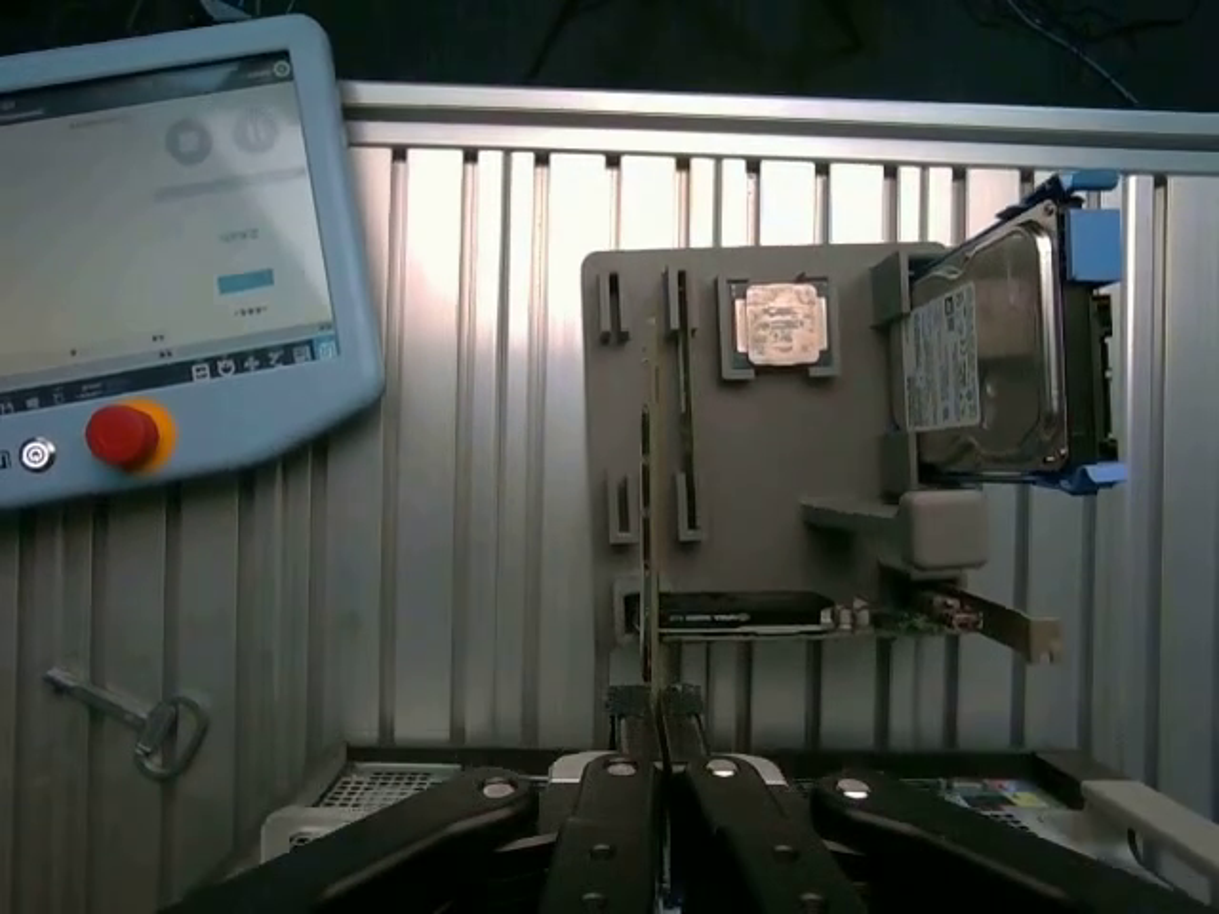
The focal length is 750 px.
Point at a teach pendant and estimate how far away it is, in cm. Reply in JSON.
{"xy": [153, 248], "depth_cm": 38.2}
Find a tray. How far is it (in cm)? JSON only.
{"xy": [762, 476], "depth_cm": 41.3}
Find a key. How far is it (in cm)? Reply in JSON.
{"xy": [153, 724], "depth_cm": 40.5}
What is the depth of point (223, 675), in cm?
40.9
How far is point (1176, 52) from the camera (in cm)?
130.9
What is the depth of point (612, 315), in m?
0.405
